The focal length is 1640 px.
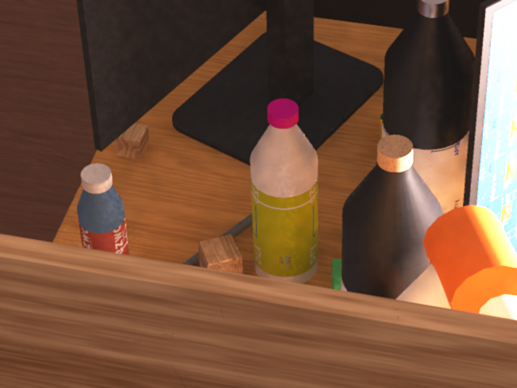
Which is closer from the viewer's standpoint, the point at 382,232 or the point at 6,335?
the point at 6,335

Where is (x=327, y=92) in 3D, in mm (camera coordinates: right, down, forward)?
(80, -118, 1911)

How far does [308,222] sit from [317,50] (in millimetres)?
377

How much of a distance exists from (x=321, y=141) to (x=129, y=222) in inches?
9.51

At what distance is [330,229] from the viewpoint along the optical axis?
176.1 cm

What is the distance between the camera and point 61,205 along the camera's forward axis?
9.554 feet

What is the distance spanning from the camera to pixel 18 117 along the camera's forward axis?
3.090 meters

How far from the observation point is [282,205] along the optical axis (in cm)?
162.1

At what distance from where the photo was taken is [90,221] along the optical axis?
163.1 centimetres

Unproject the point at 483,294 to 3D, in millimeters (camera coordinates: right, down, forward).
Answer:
(182, 81, 1330)

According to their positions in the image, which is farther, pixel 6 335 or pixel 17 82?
pixel 17 82

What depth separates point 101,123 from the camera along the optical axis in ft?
5.296

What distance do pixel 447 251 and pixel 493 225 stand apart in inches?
1.78

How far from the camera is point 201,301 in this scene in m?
1.054

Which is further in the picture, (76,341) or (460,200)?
(460,200)

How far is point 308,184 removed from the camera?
161.5cm

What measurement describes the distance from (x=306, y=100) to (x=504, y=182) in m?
0.445
